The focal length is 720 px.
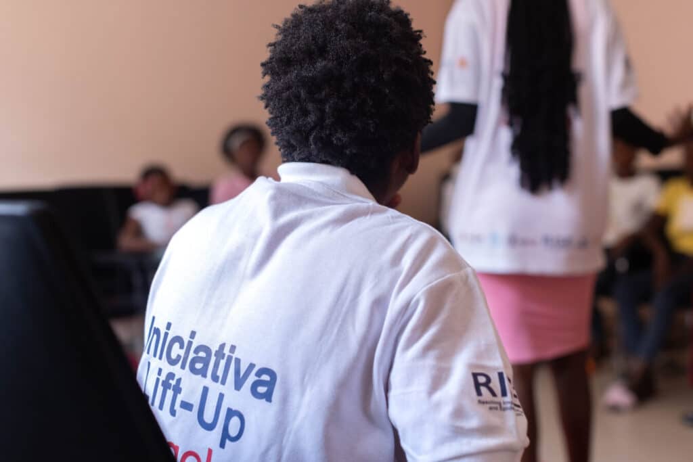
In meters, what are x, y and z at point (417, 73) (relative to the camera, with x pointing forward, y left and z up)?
(0.76, -0.08, 0.17)

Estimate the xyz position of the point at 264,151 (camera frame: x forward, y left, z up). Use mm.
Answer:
(3506, 395, 383)

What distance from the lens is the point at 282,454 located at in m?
0.68

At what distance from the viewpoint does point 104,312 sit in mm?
428

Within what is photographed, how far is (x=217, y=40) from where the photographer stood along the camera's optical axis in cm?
162

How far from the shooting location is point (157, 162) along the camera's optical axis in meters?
4.55

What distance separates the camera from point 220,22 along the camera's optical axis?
1481mm

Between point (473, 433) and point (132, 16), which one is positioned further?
point (132, 16)

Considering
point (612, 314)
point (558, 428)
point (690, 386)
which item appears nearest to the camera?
point (558, 428)

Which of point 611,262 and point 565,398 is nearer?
point 565,398

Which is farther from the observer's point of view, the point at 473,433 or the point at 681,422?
the point at 681,422

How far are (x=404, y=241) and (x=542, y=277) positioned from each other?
3.23 feet

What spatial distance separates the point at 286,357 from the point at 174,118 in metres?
3.96

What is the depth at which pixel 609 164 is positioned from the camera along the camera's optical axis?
1562mm

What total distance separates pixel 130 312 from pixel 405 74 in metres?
2.98

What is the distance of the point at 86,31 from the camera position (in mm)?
2836

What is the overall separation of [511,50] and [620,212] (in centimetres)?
238

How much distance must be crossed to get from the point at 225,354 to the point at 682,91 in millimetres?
1929

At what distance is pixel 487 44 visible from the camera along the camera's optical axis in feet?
4.93

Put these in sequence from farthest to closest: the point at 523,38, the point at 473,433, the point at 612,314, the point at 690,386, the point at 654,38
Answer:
the point at 612,314
the point at 690,386
the point at 654,38
the point at 523,38
the point at 473,433

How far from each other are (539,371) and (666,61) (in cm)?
163

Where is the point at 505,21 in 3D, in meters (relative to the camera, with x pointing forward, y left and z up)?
(1.50, -0.33, 0.43)

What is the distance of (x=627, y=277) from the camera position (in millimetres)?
3420
